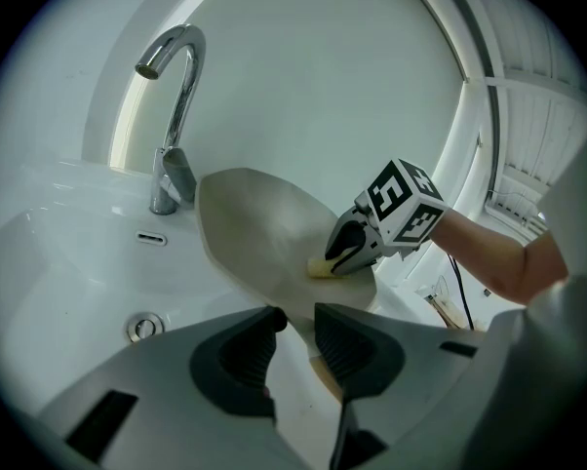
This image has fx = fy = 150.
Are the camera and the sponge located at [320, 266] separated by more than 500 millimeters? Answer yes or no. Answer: No.
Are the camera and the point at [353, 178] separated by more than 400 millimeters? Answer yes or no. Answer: Yes.
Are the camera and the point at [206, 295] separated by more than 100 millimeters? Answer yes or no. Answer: Yes.
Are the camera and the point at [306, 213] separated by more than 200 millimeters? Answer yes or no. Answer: Yes.
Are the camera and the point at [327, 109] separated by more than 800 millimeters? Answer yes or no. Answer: No.
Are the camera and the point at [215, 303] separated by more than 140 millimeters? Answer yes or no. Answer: Yes.
